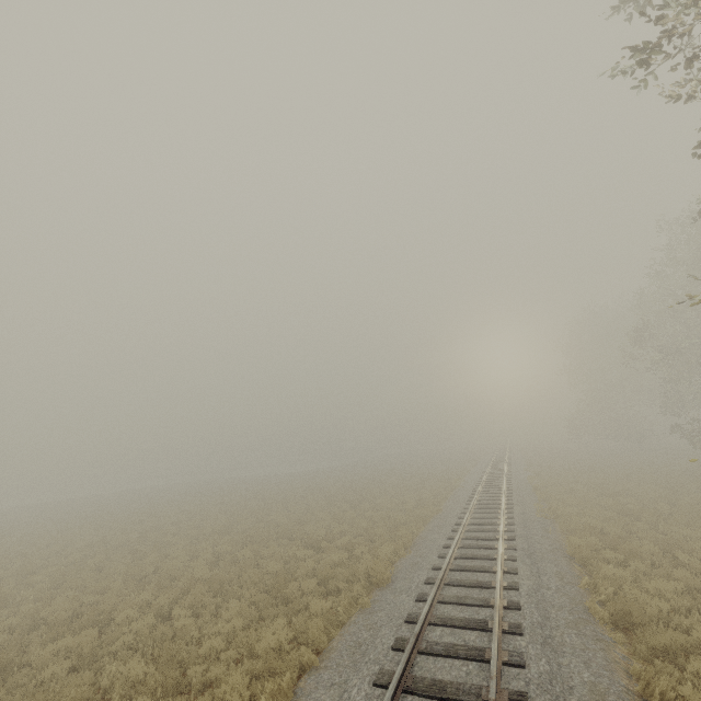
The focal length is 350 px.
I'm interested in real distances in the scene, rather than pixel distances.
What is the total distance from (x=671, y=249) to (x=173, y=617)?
32.6m

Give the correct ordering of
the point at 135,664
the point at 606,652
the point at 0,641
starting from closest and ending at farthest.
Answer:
the point at 606,652 < the point at 135,664 < the point at 0,641

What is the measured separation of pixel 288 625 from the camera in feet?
31.3

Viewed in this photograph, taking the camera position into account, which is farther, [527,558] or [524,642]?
[527,558]

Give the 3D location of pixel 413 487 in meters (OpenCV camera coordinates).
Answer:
(5.27, 11.50, 29.31)

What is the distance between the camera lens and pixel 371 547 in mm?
15102

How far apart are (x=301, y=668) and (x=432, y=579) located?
428 centimetres

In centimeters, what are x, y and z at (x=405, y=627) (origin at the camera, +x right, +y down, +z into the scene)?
(125, 625, 792)

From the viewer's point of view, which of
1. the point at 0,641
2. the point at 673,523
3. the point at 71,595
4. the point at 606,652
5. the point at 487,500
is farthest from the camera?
the point at 487,500

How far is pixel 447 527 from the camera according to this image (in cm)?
1576

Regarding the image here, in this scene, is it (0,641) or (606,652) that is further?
(0,641)

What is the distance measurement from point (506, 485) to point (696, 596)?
52.7 feet

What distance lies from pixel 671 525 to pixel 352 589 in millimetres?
12841

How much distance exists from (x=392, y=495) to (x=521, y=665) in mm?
20781

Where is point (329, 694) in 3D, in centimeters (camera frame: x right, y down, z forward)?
(-38, 615, 626)

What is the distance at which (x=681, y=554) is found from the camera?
10.8 meters

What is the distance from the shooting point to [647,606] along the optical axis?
8.43m

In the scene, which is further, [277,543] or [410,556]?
[277,543]

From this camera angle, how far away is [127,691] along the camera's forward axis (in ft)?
24.2
